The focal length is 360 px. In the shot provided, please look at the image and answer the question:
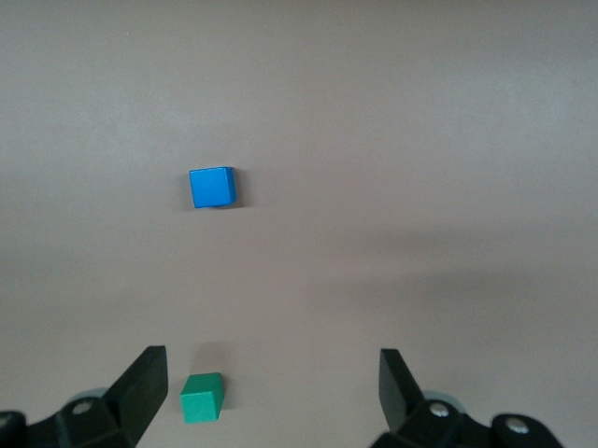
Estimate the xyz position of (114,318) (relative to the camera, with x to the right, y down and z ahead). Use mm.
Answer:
(-286, 143, 550)

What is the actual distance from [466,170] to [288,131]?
264 mm

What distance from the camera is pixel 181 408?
1.906 feet

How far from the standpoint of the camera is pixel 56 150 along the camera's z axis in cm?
50.3

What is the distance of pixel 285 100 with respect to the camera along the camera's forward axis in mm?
499

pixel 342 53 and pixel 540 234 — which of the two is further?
pixel 540 234

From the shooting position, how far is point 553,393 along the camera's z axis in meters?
0.593

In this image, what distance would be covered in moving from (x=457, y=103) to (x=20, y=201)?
639mm

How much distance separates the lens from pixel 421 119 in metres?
0.509

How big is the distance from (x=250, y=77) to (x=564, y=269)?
1.810 ft

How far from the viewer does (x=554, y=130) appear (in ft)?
1.694

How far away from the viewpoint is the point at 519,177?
52.7cm

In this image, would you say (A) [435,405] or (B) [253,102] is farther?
(B) [253,102]

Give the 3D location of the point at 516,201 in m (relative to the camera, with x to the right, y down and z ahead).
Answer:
(0.319, -0.036, 0.534)

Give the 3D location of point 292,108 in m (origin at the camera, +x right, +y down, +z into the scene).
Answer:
(-0.012, -0.162, 0.502)

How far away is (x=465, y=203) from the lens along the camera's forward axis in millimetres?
532

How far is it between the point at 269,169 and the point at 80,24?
31.3cm

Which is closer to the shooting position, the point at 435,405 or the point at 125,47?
the point at 435,405

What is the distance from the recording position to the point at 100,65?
485 mm

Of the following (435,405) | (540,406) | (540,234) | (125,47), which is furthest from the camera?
(540,406)

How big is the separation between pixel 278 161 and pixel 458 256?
0.305 m

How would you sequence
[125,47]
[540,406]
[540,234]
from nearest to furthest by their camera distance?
[125,47]
[540,234]
[540,406]

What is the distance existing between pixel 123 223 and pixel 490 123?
21.53 inches
